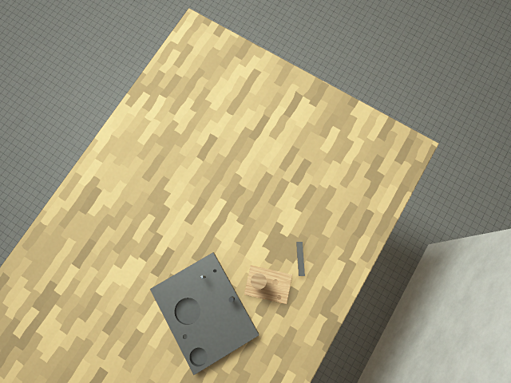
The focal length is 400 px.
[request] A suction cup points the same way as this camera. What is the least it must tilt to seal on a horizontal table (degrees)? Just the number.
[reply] 12
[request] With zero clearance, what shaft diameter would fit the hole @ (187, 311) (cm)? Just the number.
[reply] 5.3
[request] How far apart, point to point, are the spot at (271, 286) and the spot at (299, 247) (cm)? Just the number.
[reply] 9.9
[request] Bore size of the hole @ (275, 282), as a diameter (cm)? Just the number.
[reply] 1.2
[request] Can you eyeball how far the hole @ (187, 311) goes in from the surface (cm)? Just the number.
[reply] 1.5
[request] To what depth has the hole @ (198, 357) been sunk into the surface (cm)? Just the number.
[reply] 1.8
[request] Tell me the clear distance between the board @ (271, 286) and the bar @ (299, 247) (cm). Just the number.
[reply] 1.3
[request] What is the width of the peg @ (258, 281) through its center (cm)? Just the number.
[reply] 3.1
